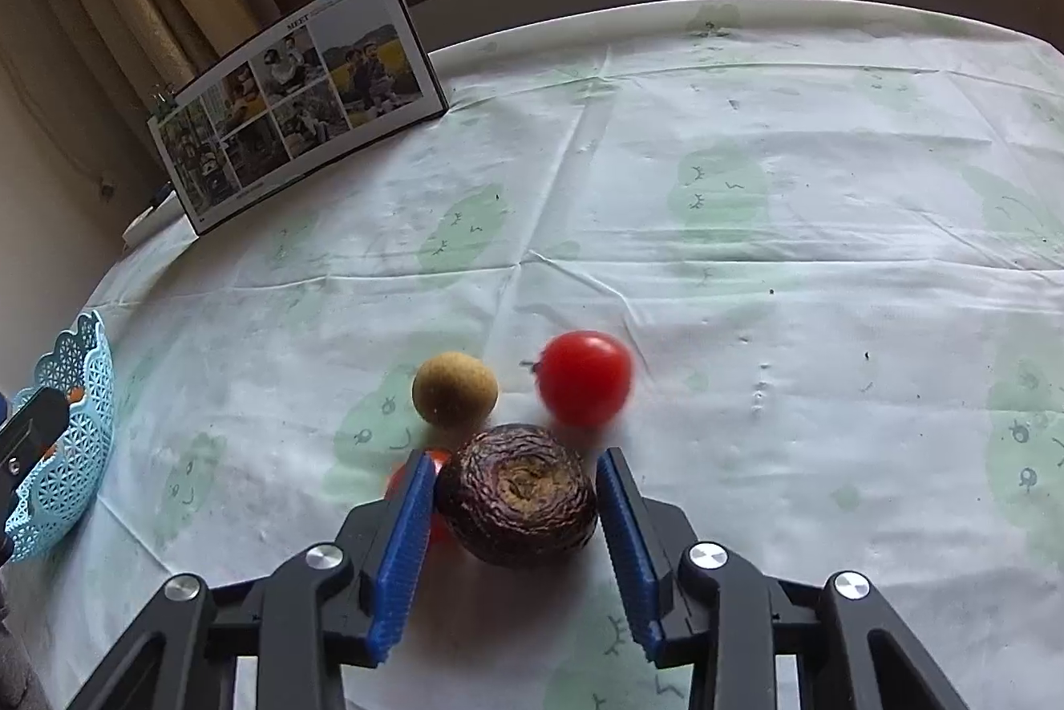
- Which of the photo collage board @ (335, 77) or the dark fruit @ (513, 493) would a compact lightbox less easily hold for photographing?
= the photo collage board
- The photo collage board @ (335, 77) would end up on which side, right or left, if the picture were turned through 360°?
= left
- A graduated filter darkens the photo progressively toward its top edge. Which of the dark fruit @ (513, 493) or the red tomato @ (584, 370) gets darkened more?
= the red tomato
